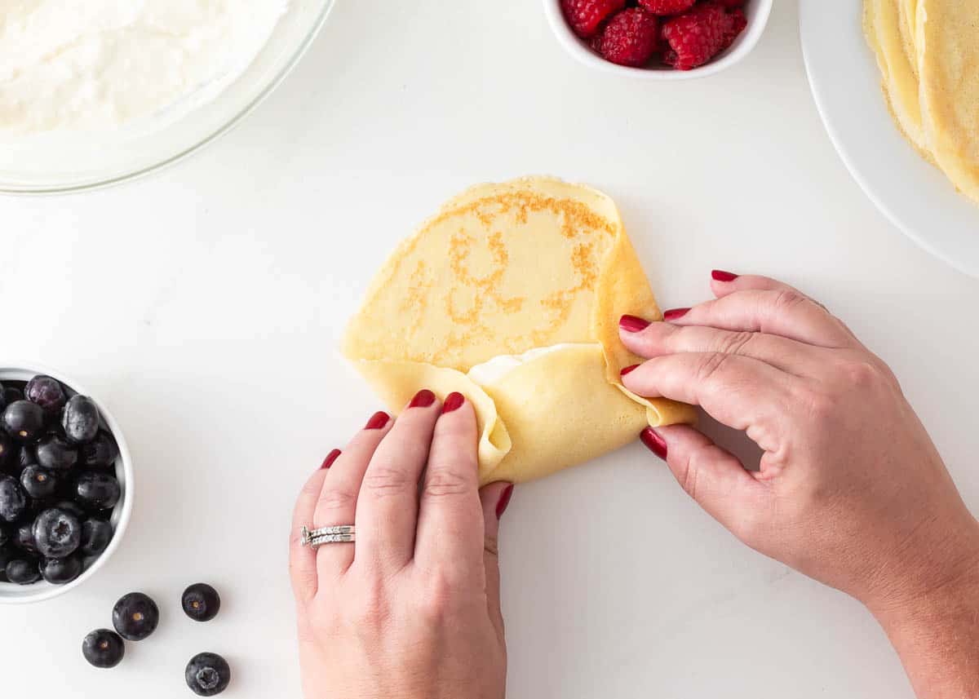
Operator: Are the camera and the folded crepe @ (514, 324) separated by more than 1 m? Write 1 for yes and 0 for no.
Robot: 0
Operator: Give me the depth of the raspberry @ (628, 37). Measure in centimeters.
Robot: 50.7 cm
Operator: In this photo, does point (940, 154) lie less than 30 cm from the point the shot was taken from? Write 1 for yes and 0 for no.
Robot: 0
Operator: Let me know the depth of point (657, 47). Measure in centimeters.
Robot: 51.8 cm
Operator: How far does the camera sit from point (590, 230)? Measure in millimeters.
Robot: 541 mm
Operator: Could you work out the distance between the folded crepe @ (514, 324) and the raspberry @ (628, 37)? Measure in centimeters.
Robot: 12.2 cm
